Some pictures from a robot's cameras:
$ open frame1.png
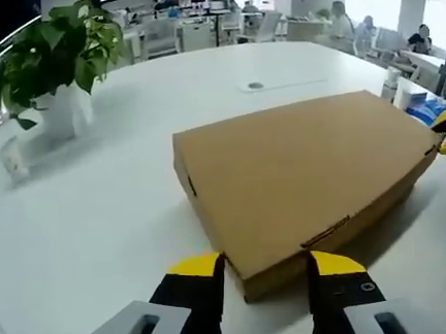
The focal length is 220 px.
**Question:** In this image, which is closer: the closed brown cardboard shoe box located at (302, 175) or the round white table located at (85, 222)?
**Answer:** the closed brown cardboard shoe box

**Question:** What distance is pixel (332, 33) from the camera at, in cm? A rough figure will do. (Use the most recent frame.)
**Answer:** 245 cm

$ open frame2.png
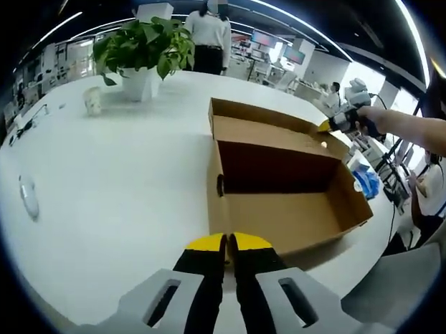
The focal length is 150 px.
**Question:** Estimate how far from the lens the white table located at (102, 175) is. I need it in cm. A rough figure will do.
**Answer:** 22 cm

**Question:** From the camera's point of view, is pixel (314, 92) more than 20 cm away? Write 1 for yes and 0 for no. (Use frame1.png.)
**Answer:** 1

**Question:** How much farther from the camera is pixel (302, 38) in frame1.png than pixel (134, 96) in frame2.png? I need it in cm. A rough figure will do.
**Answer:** 294 cm

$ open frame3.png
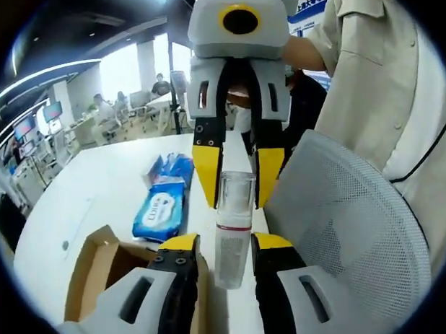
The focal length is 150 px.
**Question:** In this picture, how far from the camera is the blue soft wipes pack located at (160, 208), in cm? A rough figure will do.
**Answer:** 34 cm

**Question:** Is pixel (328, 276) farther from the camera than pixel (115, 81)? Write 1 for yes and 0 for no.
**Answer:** 0

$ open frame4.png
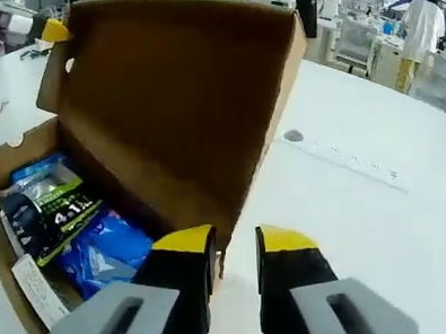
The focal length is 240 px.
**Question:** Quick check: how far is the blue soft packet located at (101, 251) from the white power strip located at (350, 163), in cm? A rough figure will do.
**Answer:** 40 cm

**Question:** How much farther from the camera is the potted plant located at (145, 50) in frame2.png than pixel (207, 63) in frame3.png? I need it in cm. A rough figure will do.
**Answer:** 18 cm

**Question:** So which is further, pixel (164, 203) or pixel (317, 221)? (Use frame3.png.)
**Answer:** pixel (164, 203)

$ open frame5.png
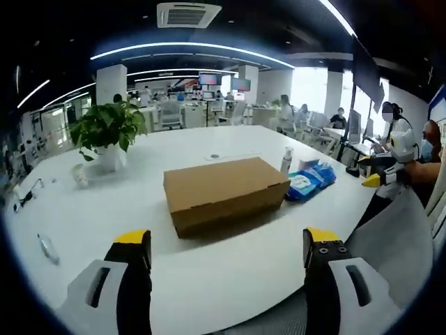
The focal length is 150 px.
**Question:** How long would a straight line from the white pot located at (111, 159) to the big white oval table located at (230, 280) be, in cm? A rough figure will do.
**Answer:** 61 cm

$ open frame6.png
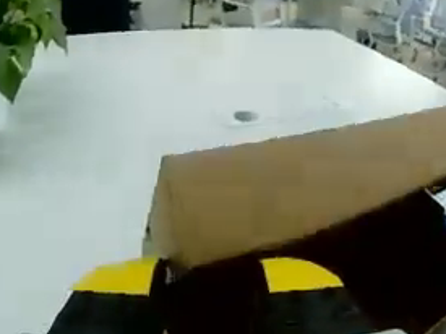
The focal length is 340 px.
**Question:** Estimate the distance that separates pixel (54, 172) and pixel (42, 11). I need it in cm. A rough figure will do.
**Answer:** 26 cm

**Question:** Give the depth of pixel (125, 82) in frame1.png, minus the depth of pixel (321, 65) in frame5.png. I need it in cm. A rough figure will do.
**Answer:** -268 cm

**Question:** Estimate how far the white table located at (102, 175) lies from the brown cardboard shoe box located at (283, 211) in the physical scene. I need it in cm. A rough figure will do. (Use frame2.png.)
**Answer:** 33 cm

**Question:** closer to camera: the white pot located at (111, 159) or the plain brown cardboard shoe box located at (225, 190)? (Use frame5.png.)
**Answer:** the plain brown cardboard shoe box

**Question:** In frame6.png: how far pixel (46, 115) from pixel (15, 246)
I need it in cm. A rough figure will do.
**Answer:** 30 cm

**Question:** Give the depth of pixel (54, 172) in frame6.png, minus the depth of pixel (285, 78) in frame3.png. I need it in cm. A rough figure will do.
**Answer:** 33 cm

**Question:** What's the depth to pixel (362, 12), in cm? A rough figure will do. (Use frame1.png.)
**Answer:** 334 cm

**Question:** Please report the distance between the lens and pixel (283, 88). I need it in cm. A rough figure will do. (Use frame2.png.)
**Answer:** 225 cm

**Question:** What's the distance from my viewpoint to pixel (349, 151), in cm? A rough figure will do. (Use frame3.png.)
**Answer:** 19 cm

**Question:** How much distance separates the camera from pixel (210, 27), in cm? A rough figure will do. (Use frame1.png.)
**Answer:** 259 cm

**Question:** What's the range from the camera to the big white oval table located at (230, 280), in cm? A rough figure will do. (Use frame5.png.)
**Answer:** 21 cm

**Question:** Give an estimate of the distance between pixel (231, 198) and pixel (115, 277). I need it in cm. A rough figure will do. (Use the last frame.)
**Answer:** 5 cm

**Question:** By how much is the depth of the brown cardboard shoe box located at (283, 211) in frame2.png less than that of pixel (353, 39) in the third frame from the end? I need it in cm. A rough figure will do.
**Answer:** 203 cm

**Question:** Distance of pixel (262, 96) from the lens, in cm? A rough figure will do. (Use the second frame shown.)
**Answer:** 74 cm

